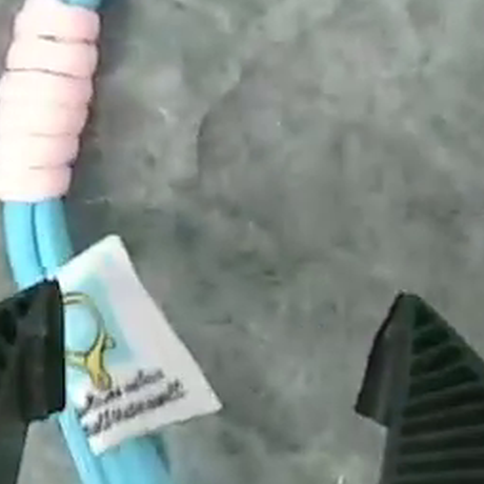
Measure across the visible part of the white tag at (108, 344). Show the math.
Actual size ≈ 3.0 cm
Endpoints: (63, 266), (158, 430)
Apparent size = sqrt((158 - 63)^2 + (430 - 266)^2) = 190 px
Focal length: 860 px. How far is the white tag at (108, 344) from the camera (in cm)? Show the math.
Distance from the camera = focal length * actual size / apparent size = 860 * 3.0 / 190 = 13.6 cm
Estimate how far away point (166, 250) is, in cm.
15.7
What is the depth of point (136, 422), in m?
0.137
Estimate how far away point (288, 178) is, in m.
0.156
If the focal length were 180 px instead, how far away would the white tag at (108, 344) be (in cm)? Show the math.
Distance from the camera = focal length * actual size / apparent size = 180 * 3.0 / 190 = 2.8 cm
